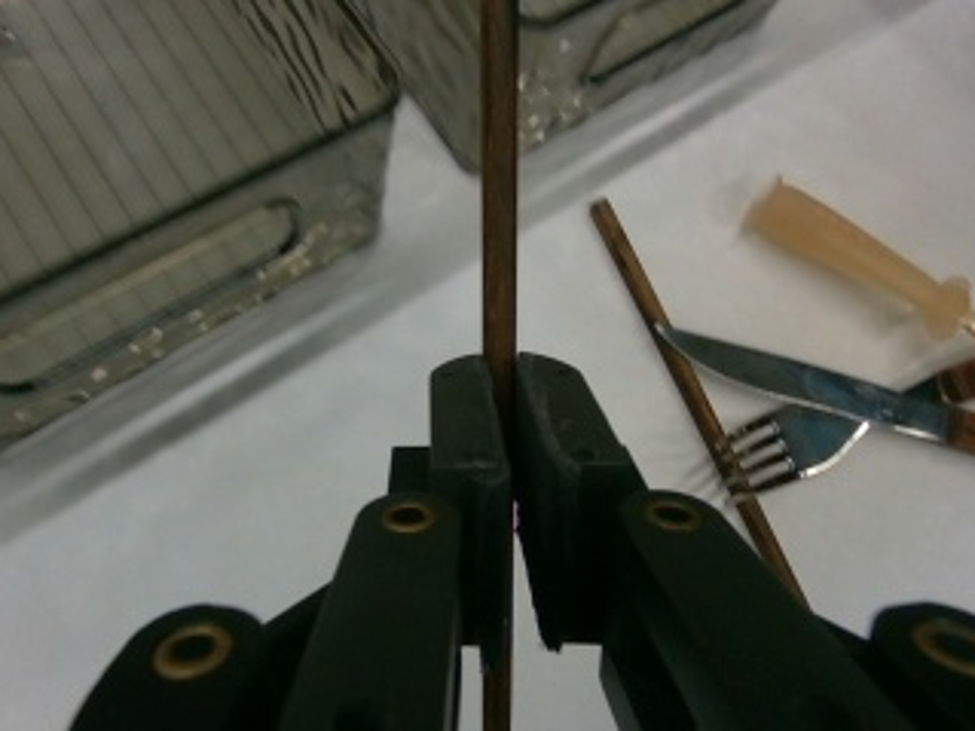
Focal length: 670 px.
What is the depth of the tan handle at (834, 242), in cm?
22.7
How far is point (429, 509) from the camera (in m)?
0.07
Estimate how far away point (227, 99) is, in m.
0.23
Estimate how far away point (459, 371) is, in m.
0.09
